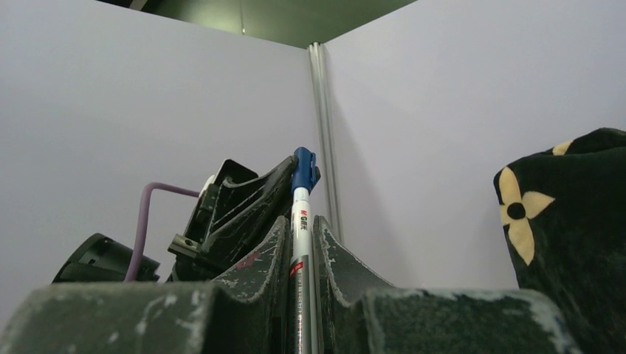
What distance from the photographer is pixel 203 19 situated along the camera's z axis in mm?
1887

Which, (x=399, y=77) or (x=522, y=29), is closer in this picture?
(x=522, y=29)

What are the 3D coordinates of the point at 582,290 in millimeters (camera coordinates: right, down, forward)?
(348, 145, 408)

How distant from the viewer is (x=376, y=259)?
885 millimetres

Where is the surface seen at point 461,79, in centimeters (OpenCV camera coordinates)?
(32.3, -21.8, 69.2)

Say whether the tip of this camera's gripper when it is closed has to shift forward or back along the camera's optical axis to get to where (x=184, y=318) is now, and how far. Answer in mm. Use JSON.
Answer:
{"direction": "back", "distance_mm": 117}

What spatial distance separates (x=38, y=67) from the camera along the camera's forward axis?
1.780 ft

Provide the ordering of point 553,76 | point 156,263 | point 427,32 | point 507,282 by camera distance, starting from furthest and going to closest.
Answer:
point 427,32, point 507,282, point 553,76, point 156,263

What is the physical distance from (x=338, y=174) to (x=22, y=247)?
0.716 meters

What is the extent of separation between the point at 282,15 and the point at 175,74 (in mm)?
1406

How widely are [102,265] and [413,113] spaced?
70.5 cm

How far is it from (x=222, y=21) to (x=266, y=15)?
251 millimetres

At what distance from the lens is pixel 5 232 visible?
497 millimetres

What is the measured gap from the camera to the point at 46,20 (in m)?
0.557

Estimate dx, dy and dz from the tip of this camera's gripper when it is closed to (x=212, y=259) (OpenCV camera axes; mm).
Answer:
(-62, 33, 62)

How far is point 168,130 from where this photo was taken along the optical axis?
2.213ft

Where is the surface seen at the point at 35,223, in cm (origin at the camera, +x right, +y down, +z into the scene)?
(-46.0, 7.2, 52.0)

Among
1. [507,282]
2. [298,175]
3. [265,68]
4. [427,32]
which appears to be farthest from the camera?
[265,68]

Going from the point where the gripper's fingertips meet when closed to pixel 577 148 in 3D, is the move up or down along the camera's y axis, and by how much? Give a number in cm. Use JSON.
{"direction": "up", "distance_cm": 6.9}

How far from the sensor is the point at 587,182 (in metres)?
0.425

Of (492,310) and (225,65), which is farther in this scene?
(225,65)

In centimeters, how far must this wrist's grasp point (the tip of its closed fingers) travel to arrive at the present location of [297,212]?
0.6

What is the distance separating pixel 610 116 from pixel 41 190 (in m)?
0.959

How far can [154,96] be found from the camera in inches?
26.05

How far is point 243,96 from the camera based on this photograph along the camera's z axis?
0.801m

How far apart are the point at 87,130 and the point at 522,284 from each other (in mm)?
803
